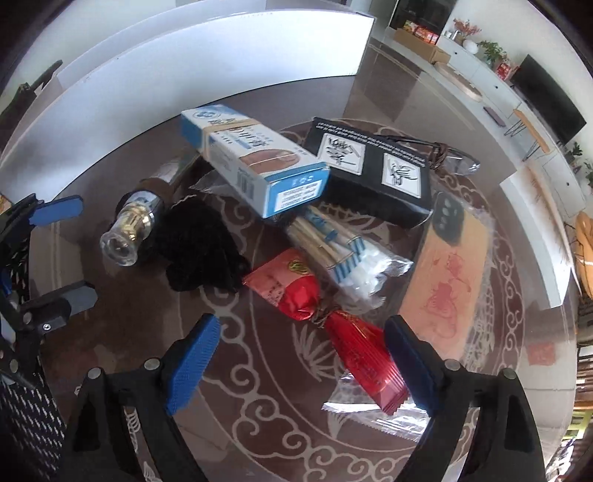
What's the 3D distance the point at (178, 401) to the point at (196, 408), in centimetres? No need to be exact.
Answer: 8
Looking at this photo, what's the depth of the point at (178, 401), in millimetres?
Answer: 58
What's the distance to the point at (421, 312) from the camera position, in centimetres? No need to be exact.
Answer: 14
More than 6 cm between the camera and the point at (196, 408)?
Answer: Yes
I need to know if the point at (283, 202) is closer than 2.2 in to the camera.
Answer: No
